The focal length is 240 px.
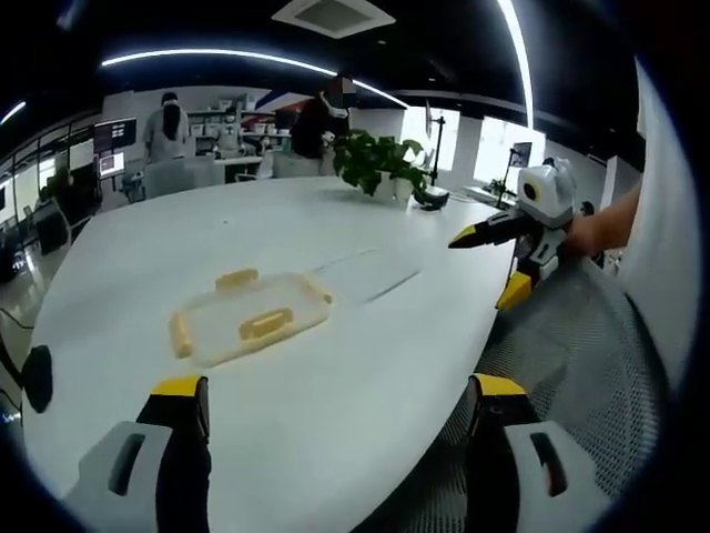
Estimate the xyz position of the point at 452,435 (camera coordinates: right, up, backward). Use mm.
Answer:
(92, -150, -159)

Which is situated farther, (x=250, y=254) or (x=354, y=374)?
(x=250, y=254)

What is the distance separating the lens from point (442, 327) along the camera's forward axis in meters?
0.294

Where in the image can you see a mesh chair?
[577,355]

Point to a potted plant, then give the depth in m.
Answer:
[377, 164], 0.809 m

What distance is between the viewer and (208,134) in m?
3.512

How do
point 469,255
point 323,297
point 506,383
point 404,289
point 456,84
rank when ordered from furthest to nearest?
1. point 456,84
2. point 469,255
3. point 404,289
4. point 323,297
5. point 506,383

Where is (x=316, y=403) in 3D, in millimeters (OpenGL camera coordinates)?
(-30, -119, -184)

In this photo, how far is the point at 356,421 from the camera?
17.3 centimetres

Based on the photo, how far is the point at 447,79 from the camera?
359.6cm

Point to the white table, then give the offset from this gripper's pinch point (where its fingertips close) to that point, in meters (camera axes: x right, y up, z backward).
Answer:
[333,378], offset (-0.014, -0.054, -0.087)

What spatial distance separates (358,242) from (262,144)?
173.77 inches

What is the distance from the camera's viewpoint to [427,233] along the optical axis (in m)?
0.620

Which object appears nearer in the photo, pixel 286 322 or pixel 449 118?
pixel 286 322

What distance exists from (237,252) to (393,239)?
0.343m

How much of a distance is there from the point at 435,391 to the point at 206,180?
1769 millimetres

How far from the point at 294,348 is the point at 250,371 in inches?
2.19

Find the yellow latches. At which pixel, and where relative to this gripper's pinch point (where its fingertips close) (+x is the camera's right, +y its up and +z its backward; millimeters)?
[266, 324], offset (-86, -7, -109)

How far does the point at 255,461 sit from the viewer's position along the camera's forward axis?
0.125 metres

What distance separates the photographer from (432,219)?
30.16 inches

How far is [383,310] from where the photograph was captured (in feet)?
1.029
